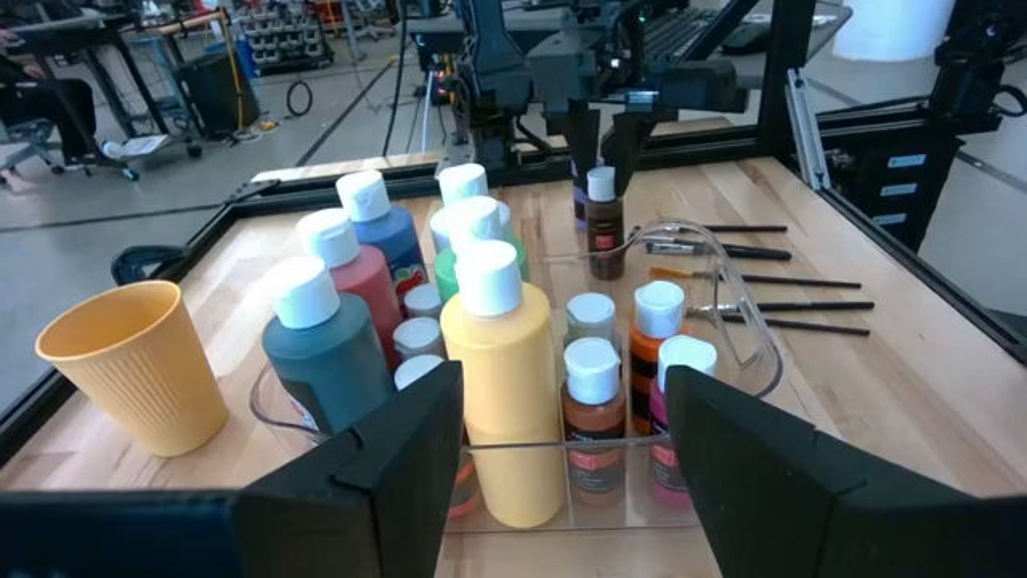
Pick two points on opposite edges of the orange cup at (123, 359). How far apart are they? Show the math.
Real span ≈ 11.7 cm
Edge pixels: (98, 296), (161, 455)
Span in pixels = √((161 − 98)² + (455 − 296)²) = 171 px
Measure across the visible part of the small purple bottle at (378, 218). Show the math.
Real span ≈ 7.8 cm
Edge pixels: (349, 175), (422, 283)
Span in pixels = √((422 − 349)² + (283 − 175)²) = 130 px
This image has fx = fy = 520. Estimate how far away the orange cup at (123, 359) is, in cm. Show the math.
Depth = focal length × real span ÷ span in pixels = 520 × 11.7 ÷ 171 = 35.6 cm
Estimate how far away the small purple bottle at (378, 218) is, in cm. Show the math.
Depth = focal length × real span ÷ span in pixels = 520 × 7.8 ÷ 130 = 31.2 cm
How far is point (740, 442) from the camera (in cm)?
7.7
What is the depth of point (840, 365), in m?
0.366
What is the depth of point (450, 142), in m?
0.782
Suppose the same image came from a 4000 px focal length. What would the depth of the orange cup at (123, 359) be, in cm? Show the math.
Depth = focal length × real span ÷ span in pixels = 4000 × 11.7 ÷ 171 = 273.7 cm
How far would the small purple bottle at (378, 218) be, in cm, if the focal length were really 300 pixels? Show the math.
Depth = focal length × real span ÷ span in pixels = 300 × 7.8 ÷ 130 = 18.0 cm
